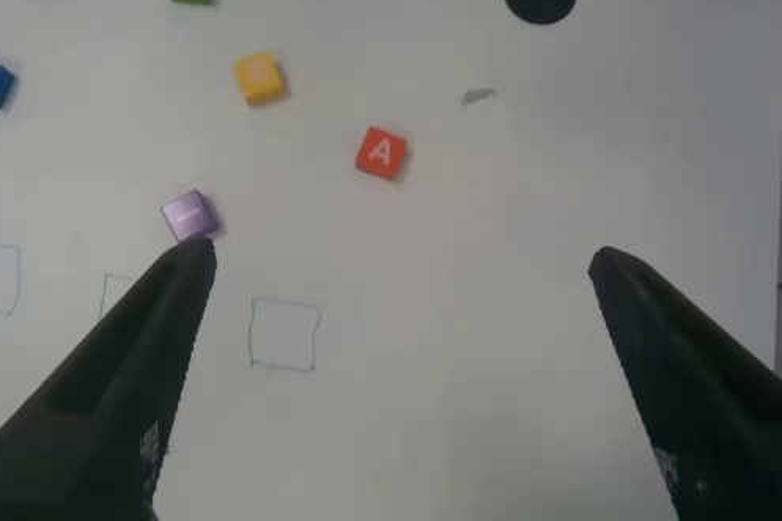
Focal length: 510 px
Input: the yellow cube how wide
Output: 3.0 centimetres
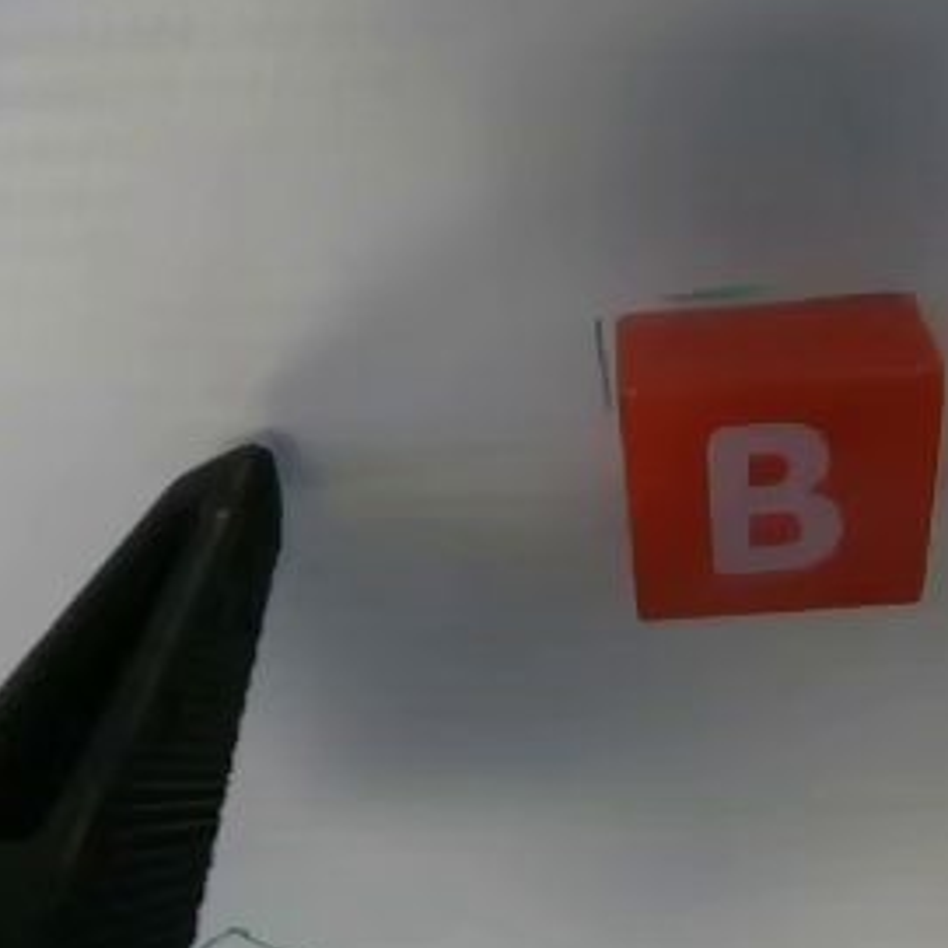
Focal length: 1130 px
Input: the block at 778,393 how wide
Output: 2.9 centimetres
